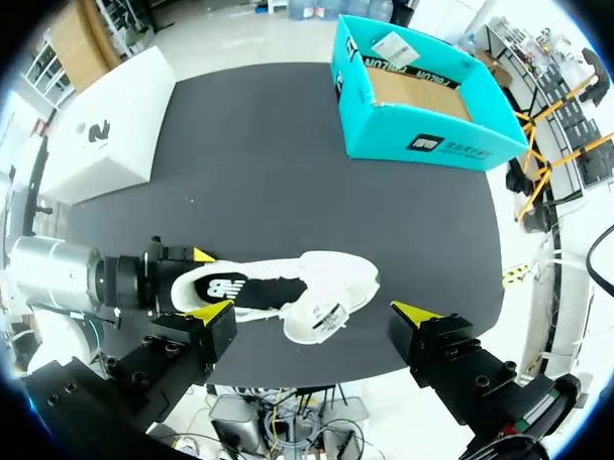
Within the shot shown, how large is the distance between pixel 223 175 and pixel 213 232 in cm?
10.5

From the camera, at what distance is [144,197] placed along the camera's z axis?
344 mm

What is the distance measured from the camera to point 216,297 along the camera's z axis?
291 millimetres

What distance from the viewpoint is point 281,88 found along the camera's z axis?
39.5 cm

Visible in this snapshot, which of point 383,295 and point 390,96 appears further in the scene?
point 390,96

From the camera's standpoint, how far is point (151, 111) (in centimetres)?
31.6

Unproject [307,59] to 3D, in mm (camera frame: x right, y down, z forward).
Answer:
(-3, -572, 548)

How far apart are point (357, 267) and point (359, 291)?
33mm

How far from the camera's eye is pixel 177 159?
1.177 feet

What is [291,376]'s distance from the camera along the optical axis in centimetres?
31.2

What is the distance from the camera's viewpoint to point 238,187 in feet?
1.169

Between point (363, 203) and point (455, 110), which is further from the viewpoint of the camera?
point (455, 110)

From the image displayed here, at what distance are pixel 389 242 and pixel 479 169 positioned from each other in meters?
0.331

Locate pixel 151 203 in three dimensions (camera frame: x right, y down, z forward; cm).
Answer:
(-31.0, -5.3, 34.3)

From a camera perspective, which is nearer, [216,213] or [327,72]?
[216,213]

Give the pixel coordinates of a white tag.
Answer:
[398, 47]

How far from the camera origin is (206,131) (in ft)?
1.216

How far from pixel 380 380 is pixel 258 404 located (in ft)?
2.302
